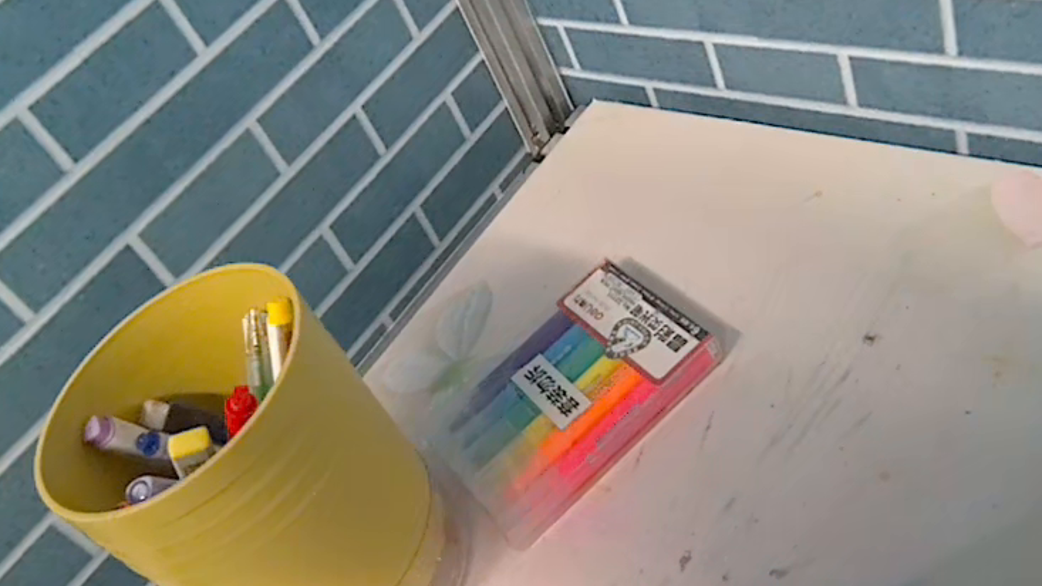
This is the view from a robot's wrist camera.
The longest measurement of the colourful marker pack is around 14.1 centimeters.
The colourful marker pack has a depth from the camera of 50.5 centimeters.
